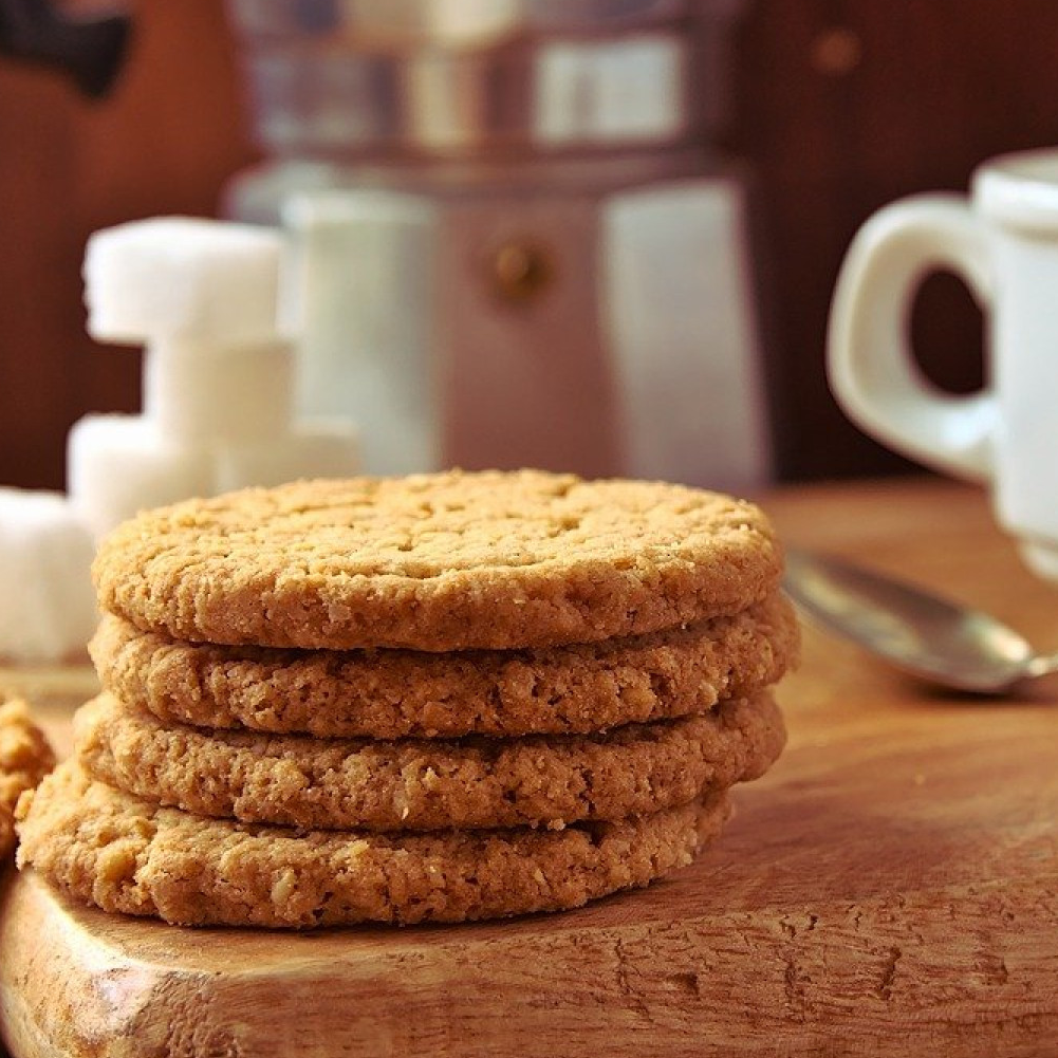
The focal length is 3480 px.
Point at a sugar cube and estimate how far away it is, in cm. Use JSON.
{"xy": [183, 281], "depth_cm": 43.8}
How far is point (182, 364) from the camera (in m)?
0.445
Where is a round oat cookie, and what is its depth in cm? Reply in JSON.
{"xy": [448, 680], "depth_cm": 34.4}
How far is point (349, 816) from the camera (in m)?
0.344
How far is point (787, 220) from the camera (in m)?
0.598
